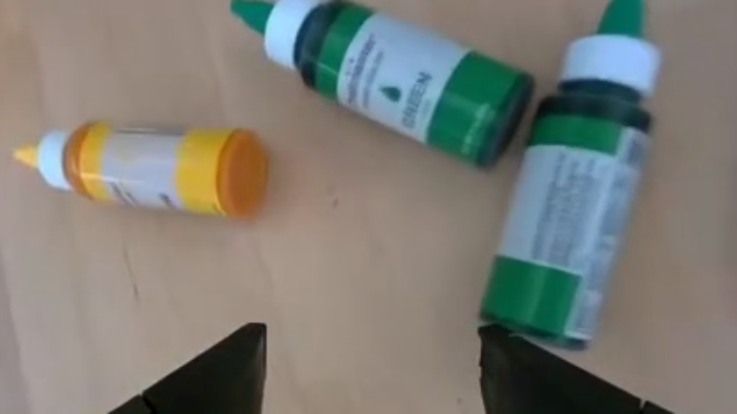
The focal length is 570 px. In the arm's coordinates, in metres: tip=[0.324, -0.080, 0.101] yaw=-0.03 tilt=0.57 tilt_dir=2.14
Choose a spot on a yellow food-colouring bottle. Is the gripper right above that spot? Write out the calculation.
Yellow food-colouring bottle: pixel (197, 169)
Going straight down, the gripper lands at: (445, 333)
Offset right in the image ~ -0.083 m
Offset up in the image ~ 0.061 m
Image right, in the arm's axes = (cos(yaw), sin(yaw)) = (cos(-0.03), sin(-0.03)) = (1.000, -0.030)
Image up, in the arm's axes = (-sin(yaw), cos(yaw)) = (0.030, 1.000)
Move = offset right * image right + offset up * image up = -0.083 * (1.000, -0.030) + 0.061 * (0.030, 1.000) = (-0.081, 0.063) m
Goal = tip + move = (0.324, -0.080) + (-0.081, 0.063) = (0.243, -0.017) m
Distance to move = sqrt((-0.081)**2 + 0.063**2) = 0.103 m
Lined up (within 0.02 m)? 0.103 >= 0.02, so no
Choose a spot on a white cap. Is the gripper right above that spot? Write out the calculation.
White cap: pixel (299, 2)
Going straight down, the gripper lands at: (445, 333)
Offset right in the image ~ -0.044 m
Offset up in the image ~ 0.120 m
Image right, in the arm's axes = (cos(yaw), sin(yaw)) = (cos(-0.03), sin(-0.03)) = (1.000, -0.030)
Image up, in the arm's axes = (-sin(yaw), cos(yaw)) = (0.030, 1.000)
Move = offset right * image right + offset up * image up = -0.044 * (1.000, -0.030) + 0.120 * (0.030, 1.000) = (-0.040, 0.121) m
Goal = tip + move = (0.324, -0.080) + (-0.040, 0.121) = (0.284, 0.041) m
Distance to move = sqrt((-0.040)**2 + 0.121**2) = 0.127 m
Lined up (within 0.02 m)? 0.127 >= 0.02, so no
